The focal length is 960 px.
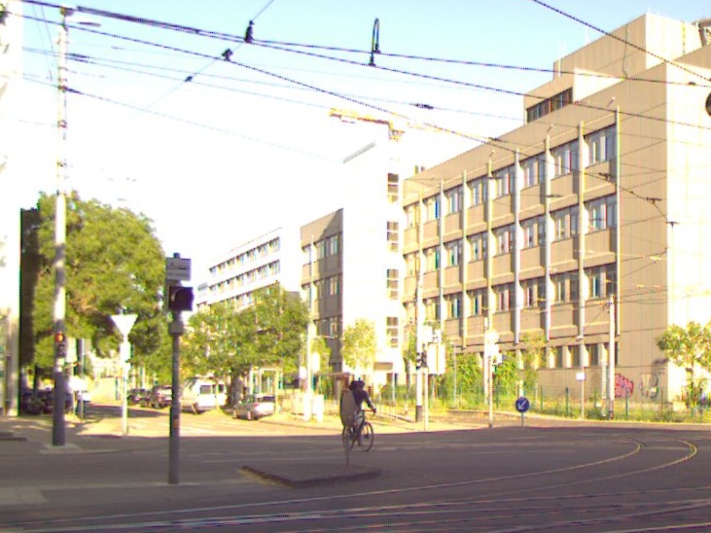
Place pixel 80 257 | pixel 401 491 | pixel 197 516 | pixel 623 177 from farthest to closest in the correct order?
pixel 623 177, pixel 80 257, pixel 401 491, pixel 197 516

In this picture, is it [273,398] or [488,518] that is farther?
[273,398]

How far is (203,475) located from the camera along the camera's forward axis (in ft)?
51.5

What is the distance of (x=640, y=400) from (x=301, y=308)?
2297 cm

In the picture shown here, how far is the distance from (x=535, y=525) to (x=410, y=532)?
4.39 feet

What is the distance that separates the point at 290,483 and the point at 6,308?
30372mm

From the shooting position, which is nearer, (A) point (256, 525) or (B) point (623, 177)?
(A) point (256, 525)

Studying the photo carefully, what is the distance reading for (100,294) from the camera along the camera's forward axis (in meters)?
46.5

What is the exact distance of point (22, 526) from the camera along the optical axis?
1016 cm

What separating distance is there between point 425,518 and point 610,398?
43.6 meters

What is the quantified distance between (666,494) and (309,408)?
3888 cm

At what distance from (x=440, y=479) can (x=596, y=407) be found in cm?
3947

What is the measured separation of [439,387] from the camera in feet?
253

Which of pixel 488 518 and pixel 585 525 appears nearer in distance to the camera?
pixel 585 525

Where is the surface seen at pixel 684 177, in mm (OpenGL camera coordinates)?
(21401, 5610, -60817)

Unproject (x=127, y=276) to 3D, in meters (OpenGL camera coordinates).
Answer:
(-10.48, -0.56, -47.11)

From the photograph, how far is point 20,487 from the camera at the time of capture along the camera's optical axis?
1395 cm

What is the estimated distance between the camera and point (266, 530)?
958 cm

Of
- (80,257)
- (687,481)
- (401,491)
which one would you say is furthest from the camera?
(80,257)

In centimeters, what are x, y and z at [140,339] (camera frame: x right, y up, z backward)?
(-1120, -384, -5264)

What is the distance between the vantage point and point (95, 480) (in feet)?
48.3

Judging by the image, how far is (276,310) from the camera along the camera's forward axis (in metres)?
53.9

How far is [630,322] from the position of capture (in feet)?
203
